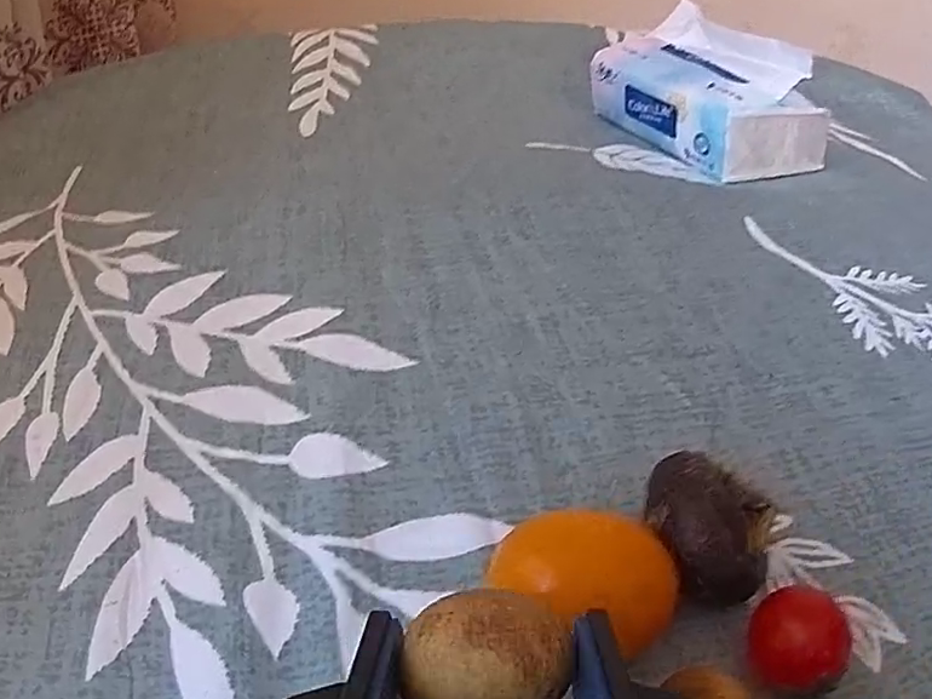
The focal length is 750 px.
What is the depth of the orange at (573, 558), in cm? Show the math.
Actual size: about 4.2 cm
Opposite edges: (515, 527), (674, 612)
Apparent size = sqrt((674 - 515)^2 + (612 - 527)^2) = 180 px
Distance = focal length * actual size / apparent size = 750 * 4.2 / 180 = 17.5 cm
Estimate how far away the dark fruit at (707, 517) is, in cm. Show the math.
Actual size: about 3.4 cm
Opposite edges: (696, 599), (716, 462)
Apparent size = sqrt((716 - 696)^2 + (599 - 462)^2) = 138 px
Distance = focal length * actual size / apparent size = 750 * 3.4 / 138 = 18.5 cm
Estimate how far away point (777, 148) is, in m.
0.371
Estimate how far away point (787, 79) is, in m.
0.359
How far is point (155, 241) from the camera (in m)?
0.307
